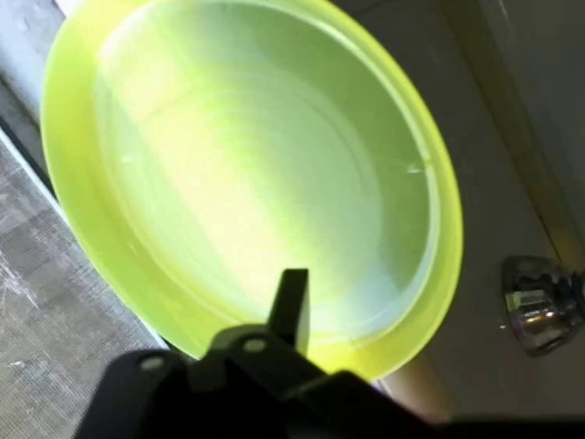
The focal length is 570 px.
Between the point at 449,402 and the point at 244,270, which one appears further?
the point at 449,402

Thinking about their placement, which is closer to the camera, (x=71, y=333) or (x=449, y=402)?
(x=449, y=402)

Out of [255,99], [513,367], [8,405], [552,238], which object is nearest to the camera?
[255,99]

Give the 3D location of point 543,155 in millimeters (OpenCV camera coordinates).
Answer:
(212, -55, 463)

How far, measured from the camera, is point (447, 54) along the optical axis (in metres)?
0.416

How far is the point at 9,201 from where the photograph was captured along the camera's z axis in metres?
0.340

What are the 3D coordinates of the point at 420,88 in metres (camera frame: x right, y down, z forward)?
(0.083, -0.085, 0.365)

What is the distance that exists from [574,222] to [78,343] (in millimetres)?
398

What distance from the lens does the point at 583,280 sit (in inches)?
13.90

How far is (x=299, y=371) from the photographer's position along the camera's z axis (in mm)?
106

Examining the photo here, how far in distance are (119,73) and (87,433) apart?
142 mm

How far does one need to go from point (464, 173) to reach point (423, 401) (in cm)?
16.6

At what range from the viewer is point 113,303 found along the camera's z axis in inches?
14.10

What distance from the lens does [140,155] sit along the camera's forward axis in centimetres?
22.4

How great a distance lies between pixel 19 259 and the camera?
331 millimetres

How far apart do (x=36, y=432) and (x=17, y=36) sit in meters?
0.212

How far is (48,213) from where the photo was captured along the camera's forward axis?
0.353 m

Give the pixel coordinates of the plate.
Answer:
(241, 160)
